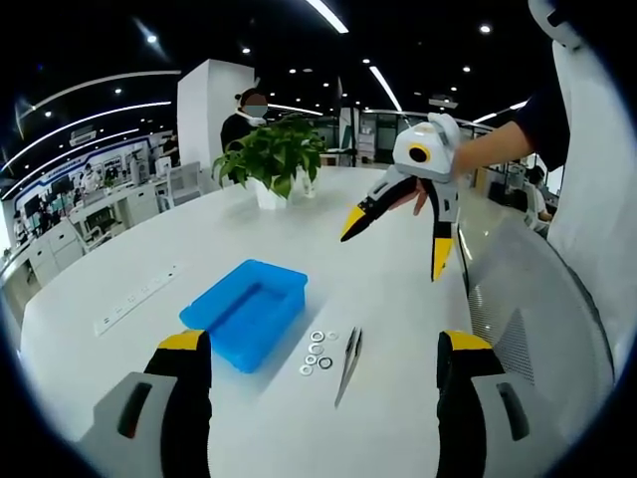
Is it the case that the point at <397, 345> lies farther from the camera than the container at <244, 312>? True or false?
False.
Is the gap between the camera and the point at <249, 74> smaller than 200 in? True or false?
True.
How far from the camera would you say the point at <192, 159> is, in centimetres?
282.1 cm.
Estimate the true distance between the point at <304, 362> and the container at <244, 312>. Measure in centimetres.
About 13.2 cm apart.
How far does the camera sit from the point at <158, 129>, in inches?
Its depth is about 151.4 in.
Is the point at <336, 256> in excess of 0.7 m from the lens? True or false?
False.
